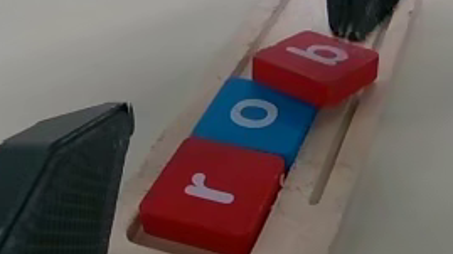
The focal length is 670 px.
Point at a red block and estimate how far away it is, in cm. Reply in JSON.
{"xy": [320, 69], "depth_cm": 21.4}
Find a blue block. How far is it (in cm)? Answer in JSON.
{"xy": [250, 115], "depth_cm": 20.8}
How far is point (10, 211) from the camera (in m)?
0.065
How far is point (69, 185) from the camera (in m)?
0.077
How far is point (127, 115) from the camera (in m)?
0.100
